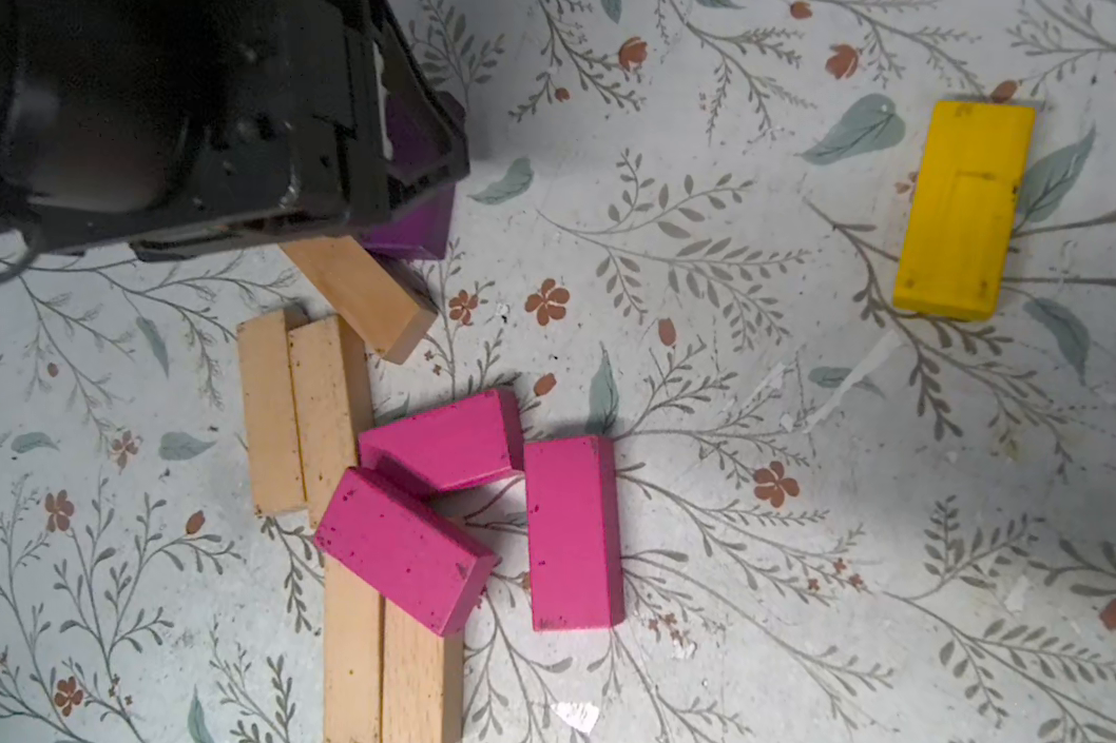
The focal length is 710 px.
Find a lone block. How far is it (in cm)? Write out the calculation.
Location: (964, 209)
Edge pixels: (941, 316), (987, 102)
Size in pixels = sqrt((987 - 941)^2 + (316 - 102)^2) = 219 px
Physical size ≈ 6.3 cm
Distance from the camera = focal length * physical size / size in pixels = 710 * 6.3 / 219 = 20.4 cm
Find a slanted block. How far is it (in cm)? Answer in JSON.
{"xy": [372, 298], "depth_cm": 27.4}
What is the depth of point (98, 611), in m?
0.315
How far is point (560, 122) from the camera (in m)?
0.274
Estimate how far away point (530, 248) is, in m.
0.272
